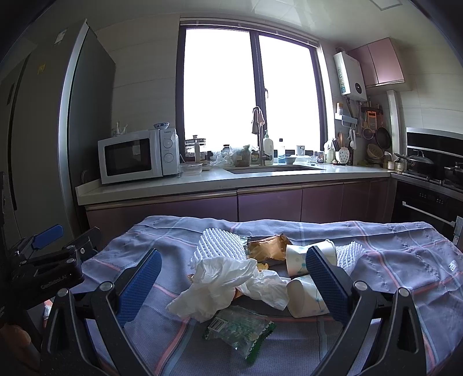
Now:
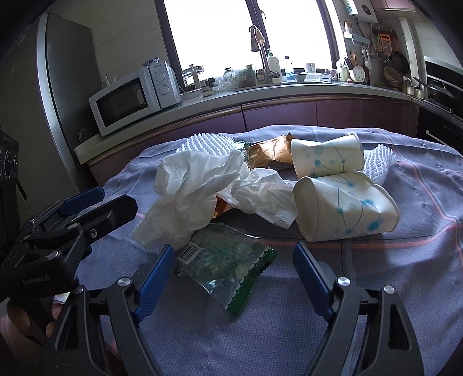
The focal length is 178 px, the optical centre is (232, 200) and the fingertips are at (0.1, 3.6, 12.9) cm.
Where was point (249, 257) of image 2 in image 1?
[259, 328]
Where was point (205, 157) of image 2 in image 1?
[230, 261]
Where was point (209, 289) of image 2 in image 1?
[235, 347]
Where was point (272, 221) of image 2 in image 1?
[272, 306]
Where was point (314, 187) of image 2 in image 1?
[302, 287]
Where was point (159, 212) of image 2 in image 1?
[191, 294]
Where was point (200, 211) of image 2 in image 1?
[224, 297]
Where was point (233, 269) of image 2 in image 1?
[250, 335]
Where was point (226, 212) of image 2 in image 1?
[238, 297]
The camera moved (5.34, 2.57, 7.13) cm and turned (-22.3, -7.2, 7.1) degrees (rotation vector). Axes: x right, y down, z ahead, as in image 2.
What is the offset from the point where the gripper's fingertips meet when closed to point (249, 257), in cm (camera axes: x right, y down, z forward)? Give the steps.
Same point in image 1: (259, 328)
Lens distortion: too large to triangulate
Estimated depth ≈ 12.3 cm
Right of the camera ≈ 1.2 cm
Down from the camera ≈ 4.2 cm
From the fingertips = (right, down, depth) − fingertips = (1.2, 4.2, 12.3) − (0.1, 3.6, 12.9) = (1.1, 0.6, -0.6) cm
Between the fingers? yes
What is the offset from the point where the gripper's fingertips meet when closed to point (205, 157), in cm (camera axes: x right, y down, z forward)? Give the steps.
Same point in image 1: (230, 261)
Lens distortion: small
Corrected for the turn = (230, 261) rotated by (22.3, 7.2, -7.1) degrees = (255, 188)
Disparity in x = 255 − 205 = 50 px
Pixels from centre = 255 − 232 = 23 px
Depth = (focal length × move right − pixels from centre × move ahead) / disparity = (178 × 5.34 − 23 × 7.13) / 50 = (950.52 − 163.99) / 50 = 786.53 / 50 = 15.7 cm
Right of the camera = (x − centre x) × depth / focal length = (205 − 232) × 15.7 / 178 = -2.4 cm
Down from the camera = (y − centre y) × depth / focal length = (157 − 200) × 15.7 / 178 = -3.8 cm
From the fingertips = (right, down, depth) − fingertips = (-2.4, -3.8, 15.7) − (0.1, 3.6, 12.9) = (-2.5, -7.4, 2.8) cm
Between the fingers? no
